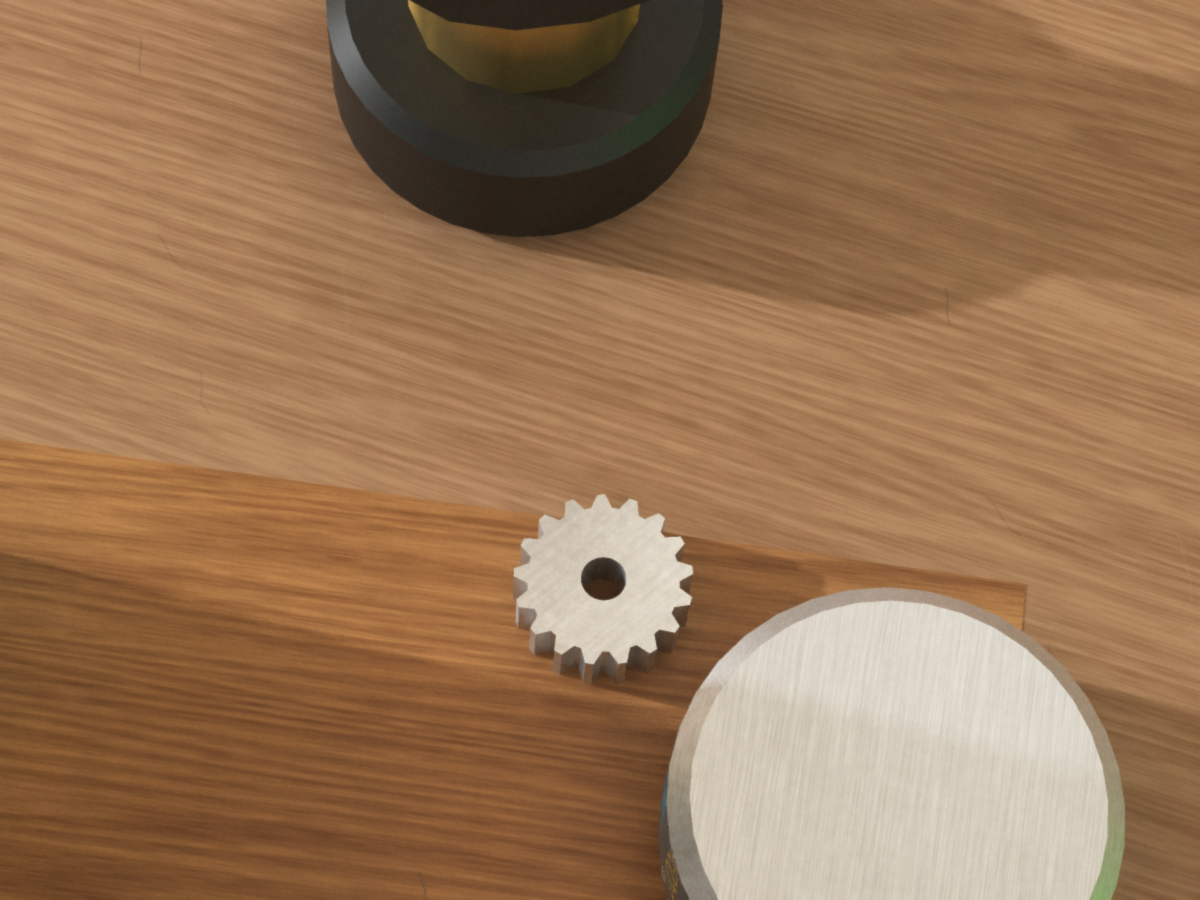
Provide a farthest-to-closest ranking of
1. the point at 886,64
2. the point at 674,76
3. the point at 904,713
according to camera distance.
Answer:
the point at 886,64 → the point at 674,76 → the point at 904,713

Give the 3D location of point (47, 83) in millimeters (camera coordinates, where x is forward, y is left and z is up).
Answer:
(604, 119, 79)

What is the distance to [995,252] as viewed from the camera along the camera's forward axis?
597 mm

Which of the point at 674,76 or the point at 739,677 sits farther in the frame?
the point at 674,76

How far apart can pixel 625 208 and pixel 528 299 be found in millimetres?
28

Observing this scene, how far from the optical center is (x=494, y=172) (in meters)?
0.56

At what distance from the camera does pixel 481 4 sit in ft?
1.68

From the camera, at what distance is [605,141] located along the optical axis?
0.57 meters

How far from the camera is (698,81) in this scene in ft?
1.88

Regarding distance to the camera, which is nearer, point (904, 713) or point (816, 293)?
point (904, 713)

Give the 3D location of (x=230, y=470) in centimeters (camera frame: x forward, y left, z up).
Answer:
(57.3, 7.5, -0.4)

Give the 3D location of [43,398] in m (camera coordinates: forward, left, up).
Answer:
(0.577, 0.114, 0.011)

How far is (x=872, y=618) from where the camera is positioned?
0.53 metres

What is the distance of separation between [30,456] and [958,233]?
199 millimetres

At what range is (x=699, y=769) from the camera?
0.52 metres

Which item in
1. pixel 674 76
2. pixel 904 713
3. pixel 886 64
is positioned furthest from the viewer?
pixel 886 64

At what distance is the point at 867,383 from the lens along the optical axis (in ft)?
1.92

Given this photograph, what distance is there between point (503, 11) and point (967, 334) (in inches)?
5.21

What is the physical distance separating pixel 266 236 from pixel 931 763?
18.2cm

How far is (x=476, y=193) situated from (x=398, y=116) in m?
0.02

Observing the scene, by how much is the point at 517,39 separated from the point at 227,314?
8.9 centimetres

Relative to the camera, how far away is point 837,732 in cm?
52.0
